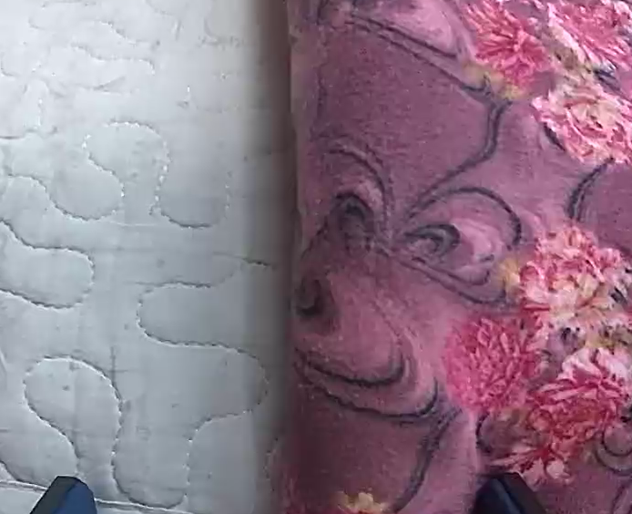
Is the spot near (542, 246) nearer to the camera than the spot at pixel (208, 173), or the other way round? The spot near (542, 246)
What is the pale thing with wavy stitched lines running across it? a quilted mattress or pad
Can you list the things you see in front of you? pale quilted surface, floral fabric, two dark gripper tips
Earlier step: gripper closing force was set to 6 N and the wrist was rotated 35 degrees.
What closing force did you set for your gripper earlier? 6 N
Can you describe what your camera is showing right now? A pale quilted surface is on the left and a purple-pink fabric with flowers and dark swirls is on the right, with two dark gripper tips at the bottom edge.
